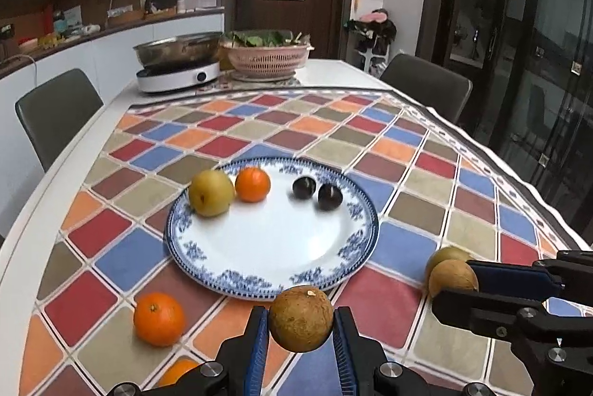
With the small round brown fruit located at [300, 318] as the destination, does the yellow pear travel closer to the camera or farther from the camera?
closer
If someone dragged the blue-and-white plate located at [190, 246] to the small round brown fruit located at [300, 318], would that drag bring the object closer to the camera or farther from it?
closer
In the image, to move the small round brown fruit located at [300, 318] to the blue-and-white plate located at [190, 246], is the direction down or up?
up
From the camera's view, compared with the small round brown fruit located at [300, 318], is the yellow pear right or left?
left
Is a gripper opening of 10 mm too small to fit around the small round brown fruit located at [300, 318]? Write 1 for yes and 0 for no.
1
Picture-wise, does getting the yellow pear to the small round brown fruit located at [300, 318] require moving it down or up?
down
